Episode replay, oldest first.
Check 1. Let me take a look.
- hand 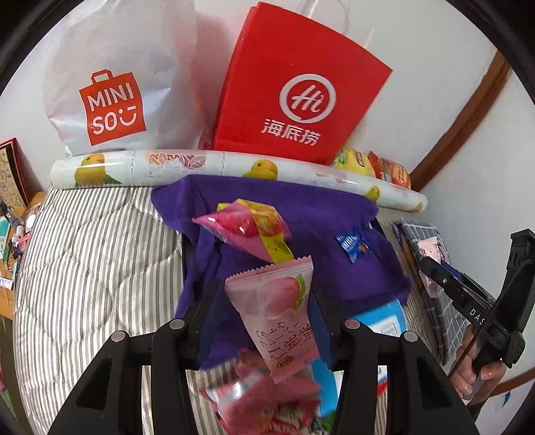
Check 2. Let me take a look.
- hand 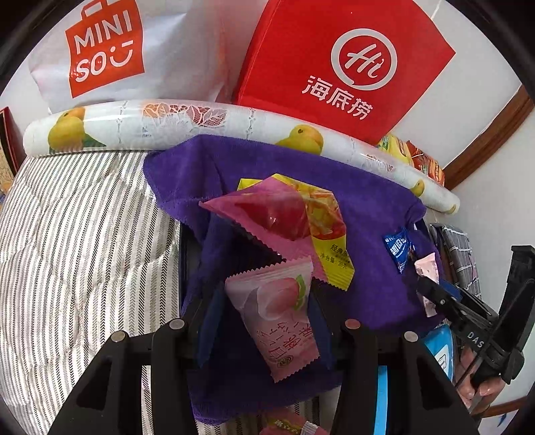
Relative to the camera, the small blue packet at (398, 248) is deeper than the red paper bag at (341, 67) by 58 millimeters.
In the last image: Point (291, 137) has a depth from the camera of 185 millimeters.
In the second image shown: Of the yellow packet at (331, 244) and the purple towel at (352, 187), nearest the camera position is the yellow packet.
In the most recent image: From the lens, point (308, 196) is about 120 millimeters away.
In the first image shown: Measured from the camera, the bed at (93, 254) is 183 millimeters away.
